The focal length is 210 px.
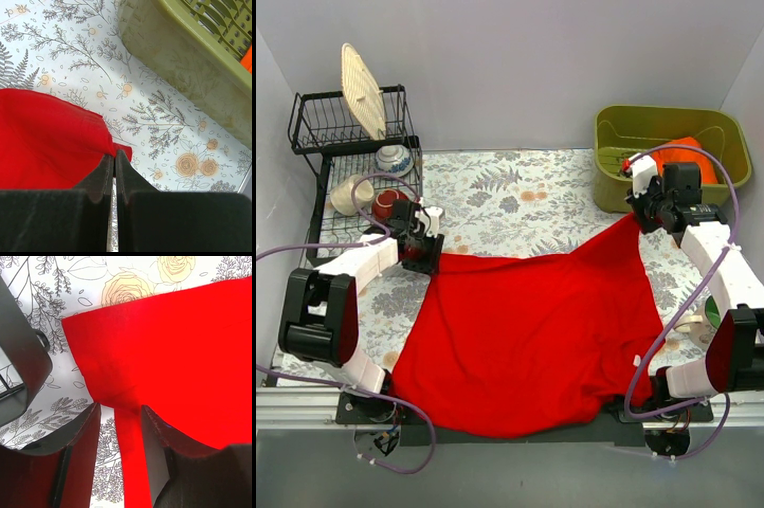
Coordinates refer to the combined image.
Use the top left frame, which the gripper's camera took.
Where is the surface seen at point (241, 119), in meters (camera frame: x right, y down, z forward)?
(0.138, -0.008, 0.250)

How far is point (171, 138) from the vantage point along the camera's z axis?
32.9cm

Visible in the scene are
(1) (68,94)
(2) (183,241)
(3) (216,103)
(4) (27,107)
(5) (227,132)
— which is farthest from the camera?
(5) (227,132)

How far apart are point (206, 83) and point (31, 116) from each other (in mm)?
196

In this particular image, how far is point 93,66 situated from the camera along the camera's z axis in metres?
0.294

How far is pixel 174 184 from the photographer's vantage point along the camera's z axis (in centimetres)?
33.5

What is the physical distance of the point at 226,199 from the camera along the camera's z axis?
3.4cm

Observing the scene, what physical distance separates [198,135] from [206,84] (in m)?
0.136

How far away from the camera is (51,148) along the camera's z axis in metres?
0.255

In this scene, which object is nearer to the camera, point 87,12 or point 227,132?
point 87,12

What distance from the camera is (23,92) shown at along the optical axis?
24.3 centimetres

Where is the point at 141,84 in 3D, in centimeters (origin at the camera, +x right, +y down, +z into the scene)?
(2.3, -6.2, 31.2)

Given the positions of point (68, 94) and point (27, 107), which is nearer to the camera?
point (27, 107)

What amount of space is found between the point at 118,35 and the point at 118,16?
0.088 ft

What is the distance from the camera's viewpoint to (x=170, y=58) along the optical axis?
0.221 meters

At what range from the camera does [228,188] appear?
0.361m

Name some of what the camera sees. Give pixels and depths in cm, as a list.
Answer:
- red cloth (27, 131): 25.5 cm

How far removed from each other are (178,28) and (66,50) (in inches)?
7.28
